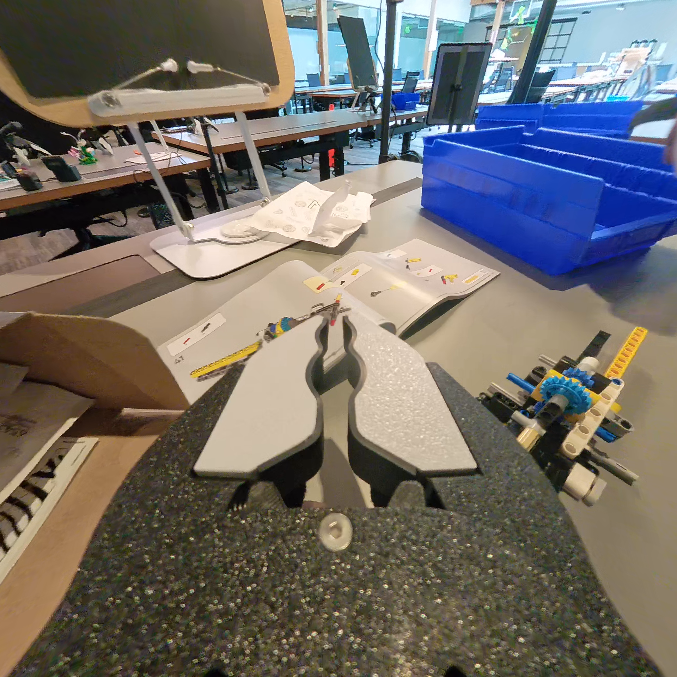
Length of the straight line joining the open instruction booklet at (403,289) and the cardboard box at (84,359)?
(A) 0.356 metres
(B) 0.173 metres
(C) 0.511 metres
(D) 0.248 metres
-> D
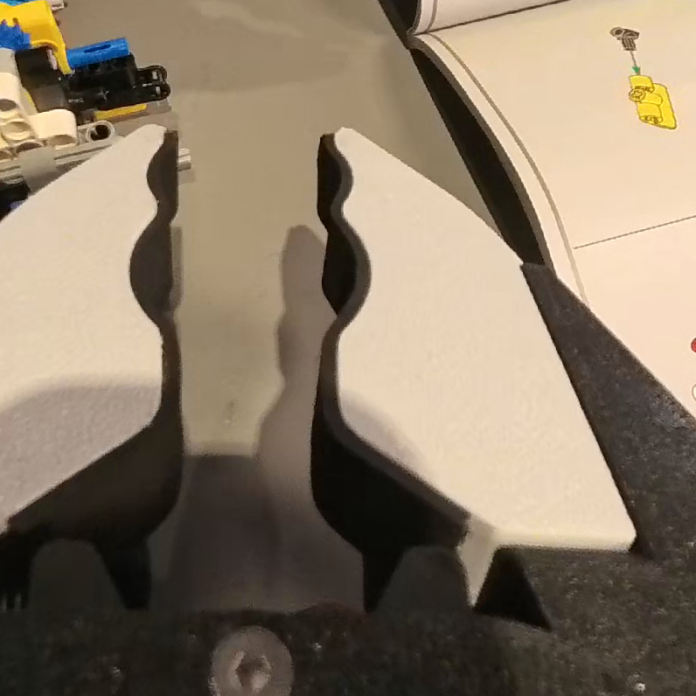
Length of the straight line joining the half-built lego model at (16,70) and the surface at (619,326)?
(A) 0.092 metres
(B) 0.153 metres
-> B
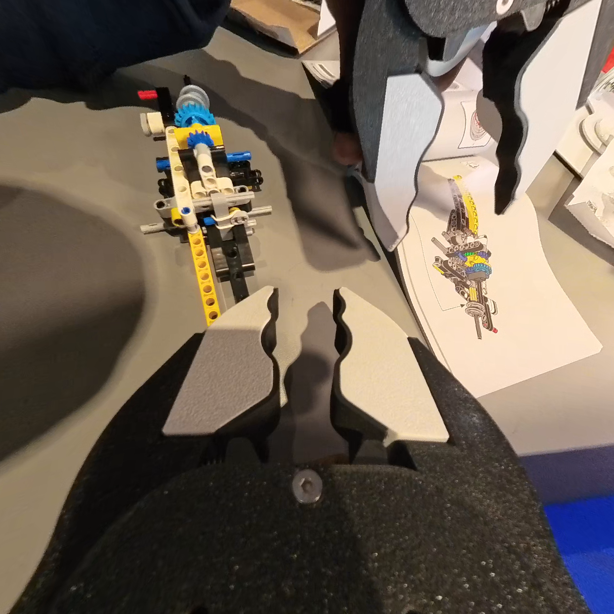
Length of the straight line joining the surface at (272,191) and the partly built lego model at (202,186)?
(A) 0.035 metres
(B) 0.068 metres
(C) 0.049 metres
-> B
